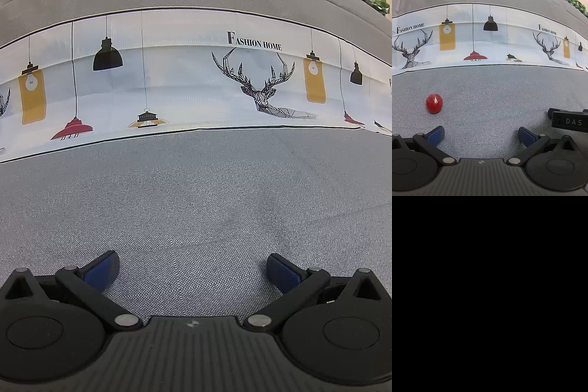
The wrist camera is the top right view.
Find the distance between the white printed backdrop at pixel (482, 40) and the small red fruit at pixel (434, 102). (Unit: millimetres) about 327 millimetres
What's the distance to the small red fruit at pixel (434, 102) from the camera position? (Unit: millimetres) about 164 millimetres
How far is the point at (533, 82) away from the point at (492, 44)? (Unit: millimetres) about 235 millimetres
